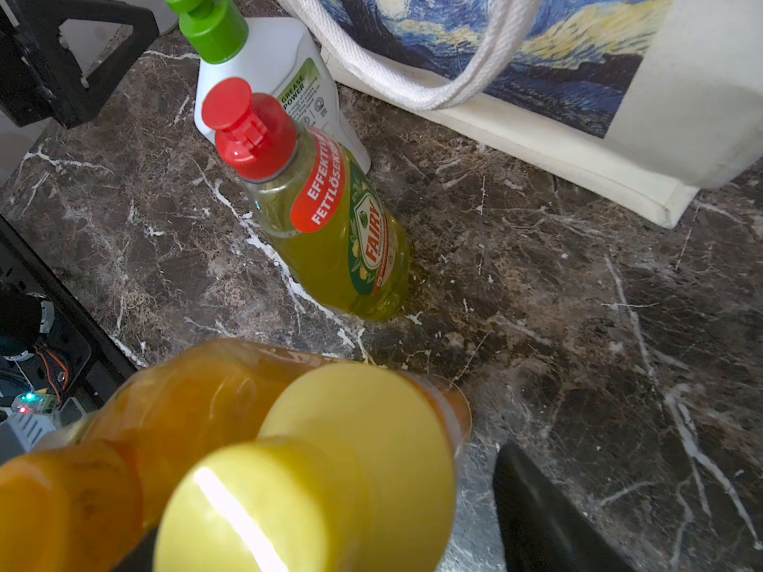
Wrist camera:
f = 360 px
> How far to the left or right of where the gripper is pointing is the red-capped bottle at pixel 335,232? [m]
It's 0.02 metres left.
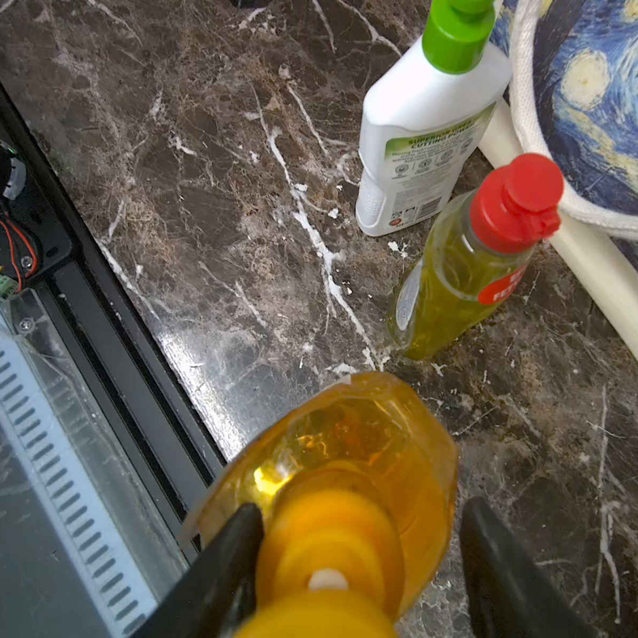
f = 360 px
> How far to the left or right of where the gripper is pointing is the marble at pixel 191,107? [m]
It's 0.17 metres left.
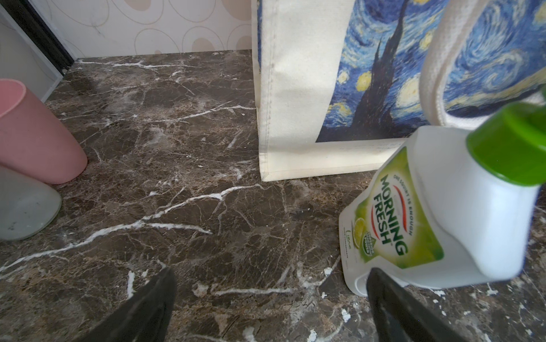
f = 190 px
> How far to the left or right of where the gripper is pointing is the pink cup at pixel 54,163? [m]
It's 0.27 metres left.
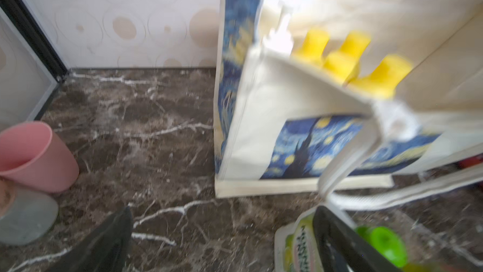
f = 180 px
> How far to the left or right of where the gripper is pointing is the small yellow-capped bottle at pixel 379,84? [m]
It's 0.18 metres right.
